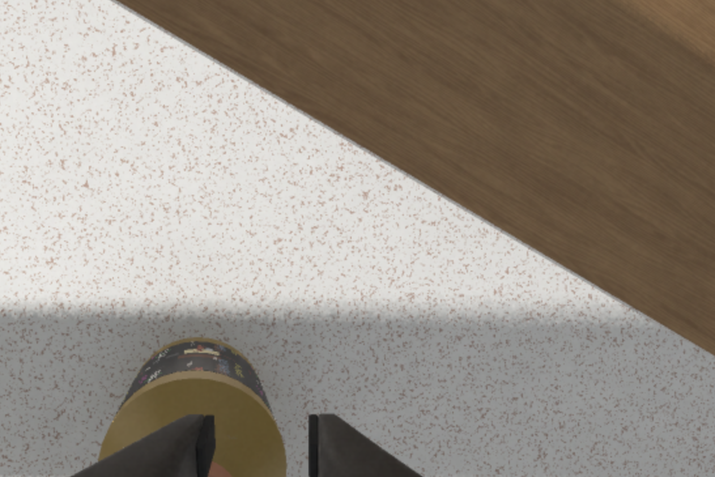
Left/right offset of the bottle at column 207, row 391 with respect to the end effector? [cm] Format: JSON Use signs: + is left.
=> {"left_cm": 2.4}
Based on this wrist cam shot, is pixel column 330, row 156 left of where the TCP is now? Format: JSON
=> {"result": false}
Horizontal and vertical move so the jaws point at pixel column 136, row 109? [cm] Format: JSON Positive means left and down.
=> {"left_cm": 7.1, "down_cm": -6.9}
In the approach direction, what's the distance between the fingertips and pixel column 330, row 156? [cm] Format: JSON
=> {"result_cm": 20.9}
